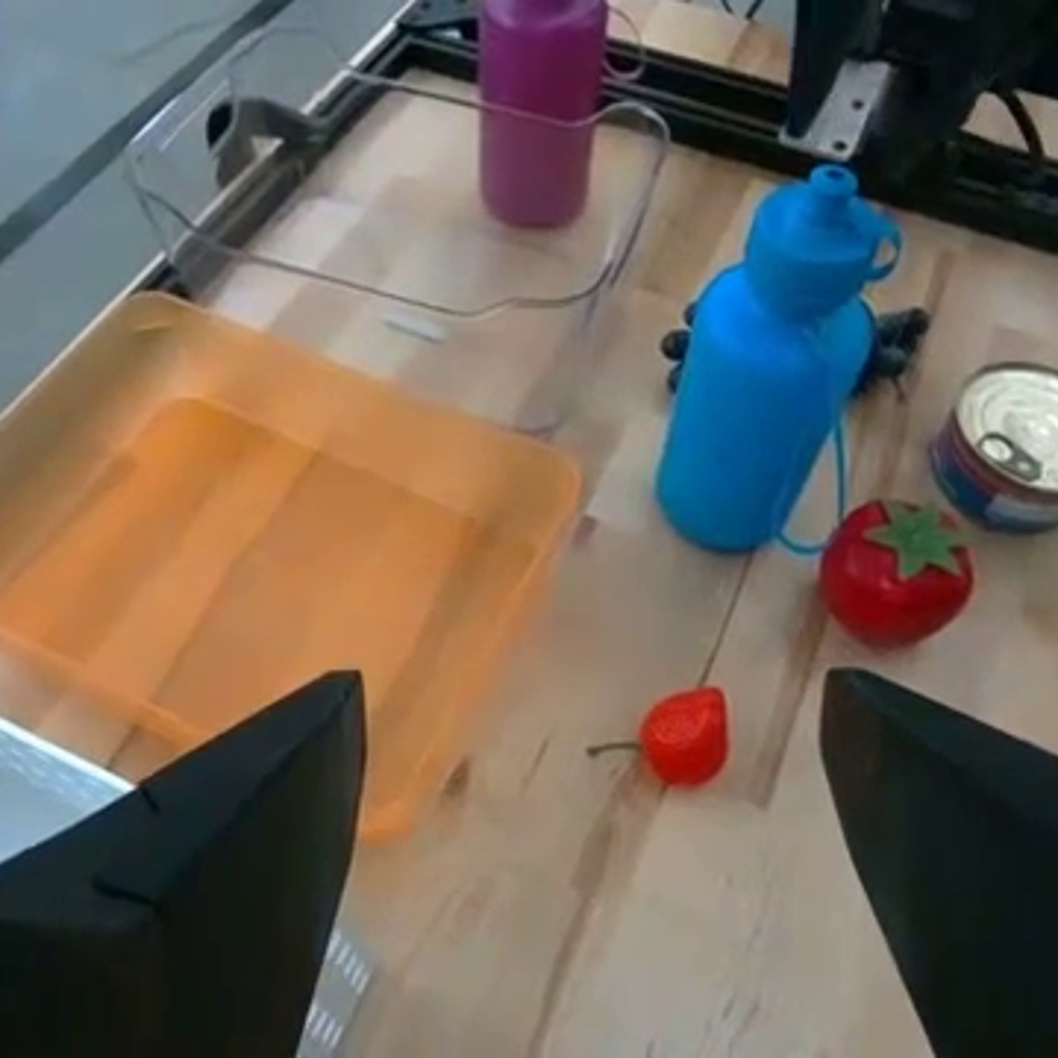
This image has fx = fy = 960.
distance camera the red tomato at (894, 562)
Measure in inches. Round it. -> About 16 inches
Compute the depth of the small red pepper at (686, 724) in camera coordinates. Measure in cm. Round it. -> About 40 centimetres
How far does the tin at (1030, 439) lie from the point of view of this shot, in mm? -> About 478 millimetres
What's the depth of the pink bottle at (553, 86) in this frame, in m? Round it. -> About 0.53 metres
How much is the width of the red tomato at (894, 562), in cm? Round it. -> About 6 centimetres
